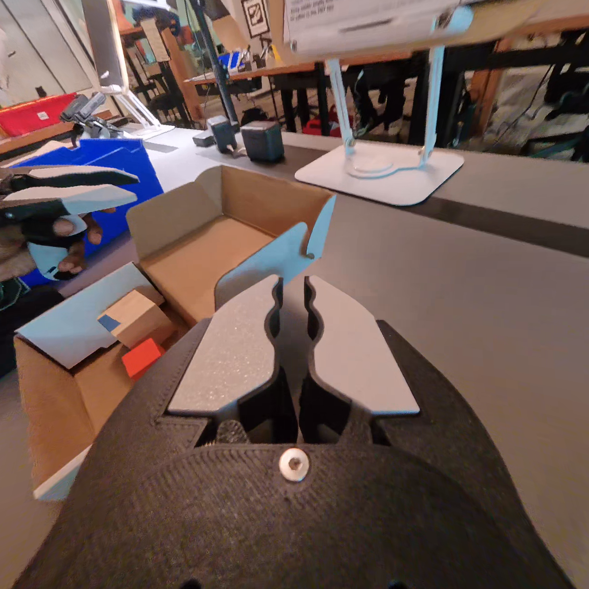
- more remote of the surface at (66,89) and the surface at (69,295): The surface at (66,89)
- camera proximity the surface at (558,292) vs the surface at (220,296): The surface at (220,296)
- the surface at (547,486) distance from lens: 128 millimetres
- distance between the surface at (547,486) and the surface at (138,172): 549 millimetres
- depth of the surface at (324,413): 73 millimetres
